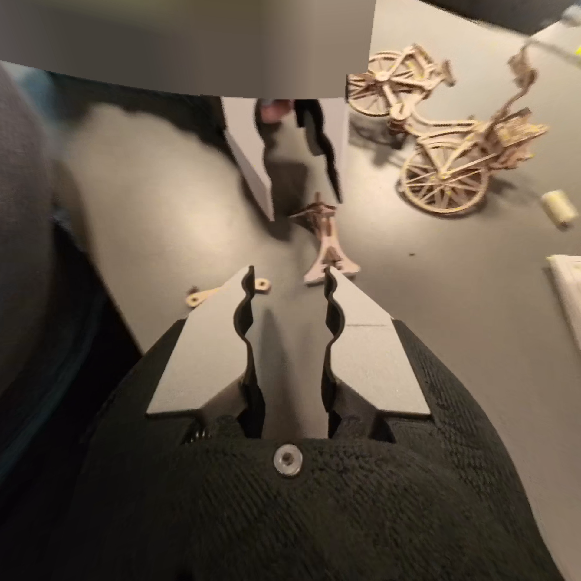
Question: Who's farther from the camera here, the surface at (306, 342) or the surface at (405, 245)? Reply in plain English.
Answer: The more distant is the surface at (405, 245).

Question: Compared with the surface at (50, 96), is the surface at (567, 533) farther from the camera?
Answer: no

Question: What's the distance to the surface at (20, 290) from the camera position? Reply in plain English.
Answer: Maybe 0.139 m.

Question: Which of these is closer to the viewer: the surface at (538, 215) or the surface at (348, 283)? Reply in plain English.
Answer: I'd say the surface at (348, 283).

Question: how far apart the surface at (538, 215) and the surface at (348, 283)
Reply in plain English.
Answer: ~0.207 m

